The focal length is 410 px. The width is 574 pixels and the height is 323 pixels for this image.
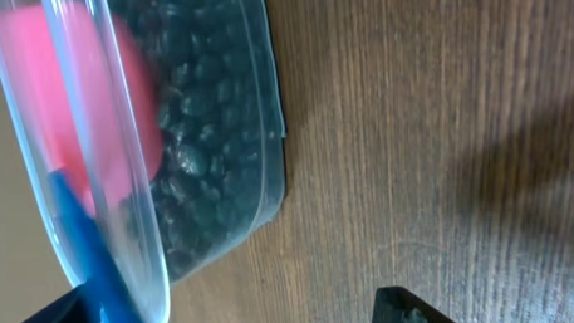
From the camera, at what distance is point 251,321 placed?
0.710ft

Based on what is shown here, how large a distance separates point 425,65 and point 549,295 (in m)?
0.061

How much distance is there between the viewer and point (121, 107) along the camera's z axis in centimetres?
9.0

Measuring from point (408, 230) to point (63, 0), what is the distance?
0.359 feet

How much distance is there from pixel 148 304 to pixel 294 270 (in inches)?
3.11

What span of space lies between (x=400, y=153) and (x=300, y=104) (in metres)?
0.040

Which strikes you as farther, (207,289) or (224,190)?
(207,289)

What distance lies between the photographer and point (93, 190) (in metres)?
0.094

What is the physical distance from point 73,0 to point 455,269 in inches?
4.64

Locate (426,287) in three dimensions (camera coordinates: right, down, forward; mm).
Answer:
(41, 37, 126)

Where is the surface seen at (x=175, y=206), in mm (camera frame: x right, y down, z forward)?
(-34, 14, 120)

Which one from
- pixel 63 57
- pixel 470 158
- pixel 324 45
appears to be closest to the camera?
pixel 63 57

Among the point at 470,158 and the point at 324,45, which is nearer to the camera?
the point at 470,158

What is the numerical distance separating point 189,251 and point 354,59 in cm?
7.8

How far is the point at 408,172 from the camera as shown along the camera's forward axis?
12.0 centimetres

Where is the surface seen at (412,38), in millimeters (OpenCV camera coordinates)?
(32, -32, 108)

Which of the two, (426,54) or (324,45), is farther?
(324,45)

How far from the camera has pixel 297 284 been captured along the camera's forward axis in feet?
0.578

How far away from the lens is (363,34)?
0.389 ft

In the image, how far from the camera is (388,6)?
11.0 cm

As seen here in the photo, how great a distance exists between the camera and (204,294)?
255 mm

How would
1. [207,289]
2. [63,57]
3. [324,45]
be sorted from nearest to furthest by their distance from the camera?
[63,57] < [324,45] < [207,289]

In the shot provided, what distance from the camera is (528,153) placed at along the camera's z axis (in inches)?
3.78
